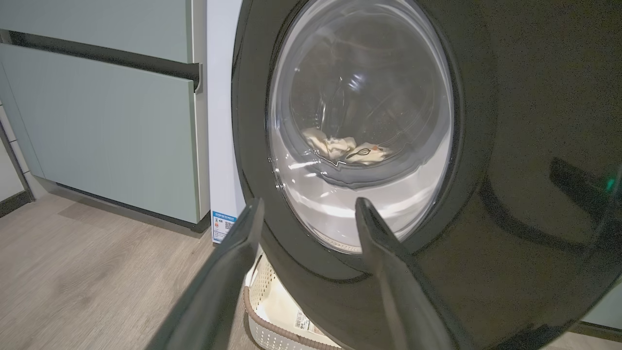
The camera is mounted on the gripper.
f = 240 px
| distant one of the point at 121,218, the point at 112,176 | the point at 121,218 |
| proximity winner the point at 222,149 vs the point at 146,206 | the point at 222,149 |
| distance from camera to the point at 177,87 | 46.1 cm |
